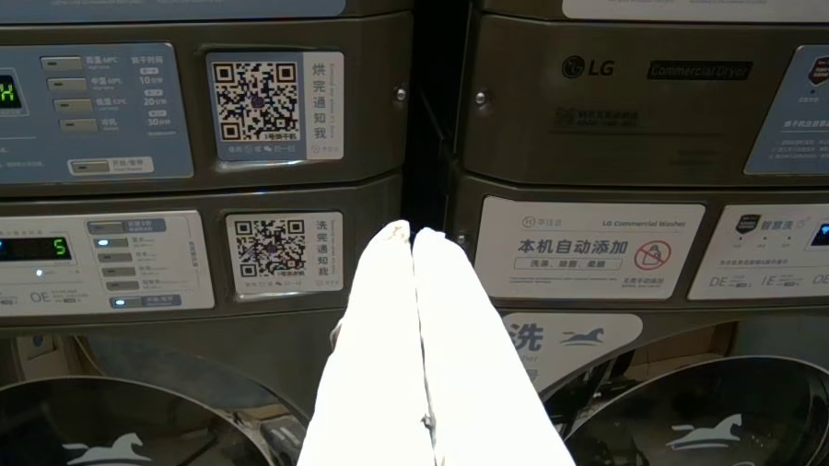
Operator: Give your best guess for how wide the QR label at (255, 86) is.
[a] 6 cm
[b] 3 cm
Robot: [a]
